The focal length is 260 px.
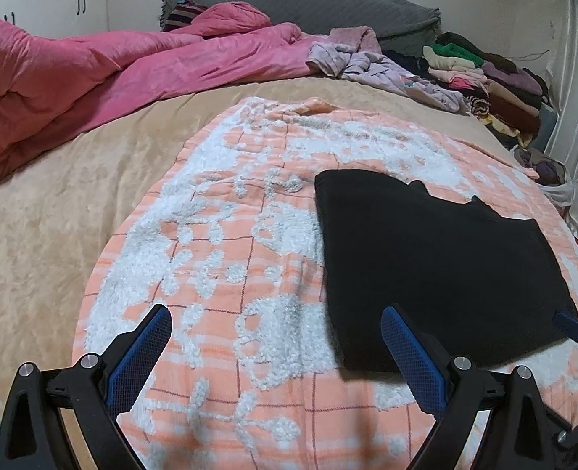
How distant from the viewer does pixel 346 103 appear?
61.8 cm

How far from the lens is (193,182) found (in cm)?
29.5

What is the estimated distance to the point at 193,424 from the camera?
5.26 inches

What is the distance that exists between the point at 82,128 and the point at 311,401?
702 mm

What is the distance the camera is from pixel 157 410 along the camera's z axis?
0.13 metres

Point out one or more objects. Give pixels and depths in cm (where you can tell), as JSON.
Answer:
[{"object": "beige bed", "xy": [23, 242]}, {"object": "black garment", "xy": [438, 264], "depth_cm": 22.1}, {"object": "crumpled pink duvet", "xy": [86, 83], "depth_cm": 39.7}, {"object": "orange-and-white checked blanket", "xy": [233, 264], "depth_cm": 22.9}]

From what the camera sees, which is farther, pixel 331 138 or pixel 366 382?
pixel 331 138

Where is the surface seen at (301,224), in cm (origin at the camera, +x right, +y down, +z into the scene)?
(1.3, -1.2, 27.3)

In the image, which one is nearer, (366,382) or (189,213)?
(366,382)

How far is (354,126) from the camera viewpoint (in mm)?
479

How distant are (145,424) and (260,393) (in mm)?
88

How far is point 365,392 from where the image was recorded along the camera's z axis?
0.16 metres

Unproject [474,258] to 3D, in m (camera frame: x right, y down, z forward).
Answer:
(0.218, 0.027, 0.245)

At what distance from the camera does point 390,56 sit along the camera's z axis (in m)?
1.40

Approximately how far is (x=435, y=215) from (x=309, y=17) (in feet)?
6.14

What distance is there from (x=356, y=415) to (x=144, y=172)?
38.0 cm

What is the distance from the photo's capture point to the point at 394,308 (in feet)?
0.35

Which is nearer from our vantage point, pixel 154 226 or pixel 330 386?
pixel 330 386
